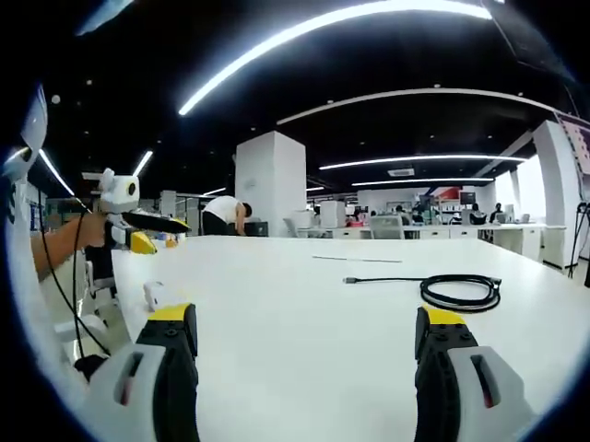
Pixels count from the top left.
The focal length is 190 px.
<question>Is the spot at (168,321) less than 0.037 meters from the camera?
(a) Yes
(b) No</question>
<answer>(b)</answer>
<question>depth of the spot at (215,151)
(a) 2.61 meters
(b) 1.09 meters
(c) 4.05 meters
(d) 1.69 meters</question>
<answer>(c)</answer>
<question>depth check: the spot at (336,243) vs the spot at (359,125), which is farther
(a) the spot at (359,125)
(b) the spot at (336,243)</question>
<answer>(a)</answer>
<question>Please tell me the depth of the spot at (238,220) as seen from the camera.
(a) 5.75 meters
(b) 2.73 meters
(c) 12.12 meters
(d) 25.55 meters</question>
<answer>(b)</answer>
